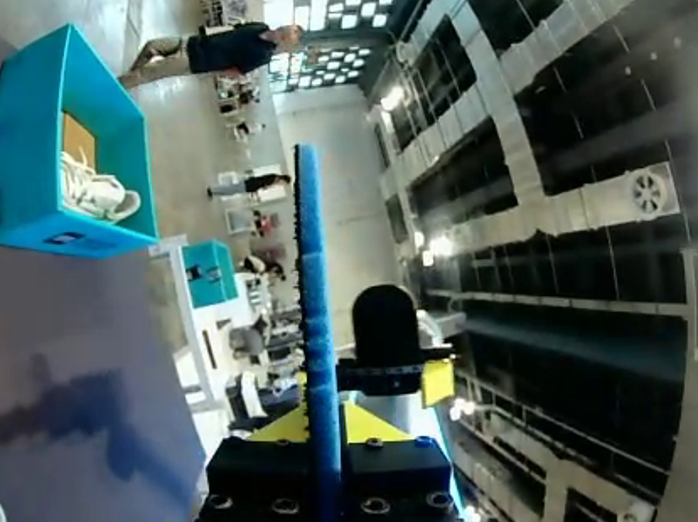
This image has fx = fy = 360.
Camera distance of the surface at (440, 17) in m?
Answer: 6.5m
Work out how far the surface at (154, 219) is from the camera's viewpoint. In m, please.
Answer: 0.6m
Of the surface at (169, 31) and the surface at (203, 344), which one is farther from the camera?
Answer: the surface at (169, 31)
